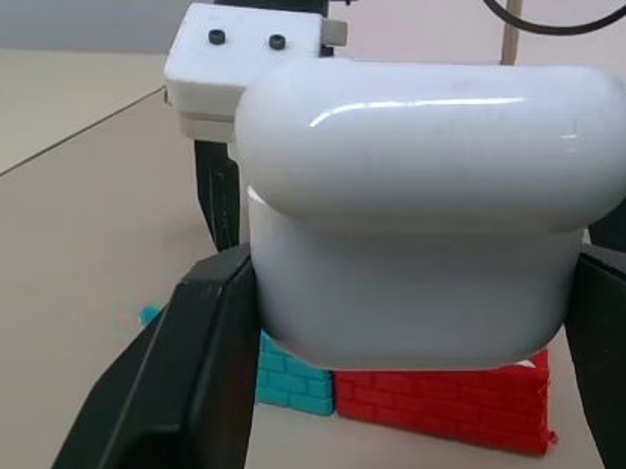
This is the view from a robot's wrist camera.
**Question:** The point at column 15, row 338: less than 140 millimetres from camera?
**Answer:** No

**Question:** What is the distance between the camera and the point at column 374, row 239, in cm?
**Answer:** 8.2 centimetres.

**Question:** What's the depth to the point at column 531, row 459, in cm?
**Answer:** It's roughly 18.3 centimetres from the lens.

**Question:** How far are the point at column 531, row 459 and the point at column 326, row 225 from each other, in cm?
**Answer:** My estimate is 14.8 centimetres.

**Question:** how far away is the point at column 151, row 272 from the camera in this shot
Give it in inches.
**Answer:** Depth: 11.6 inches.

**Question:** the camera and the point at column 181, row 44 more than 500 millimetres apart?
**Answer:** No

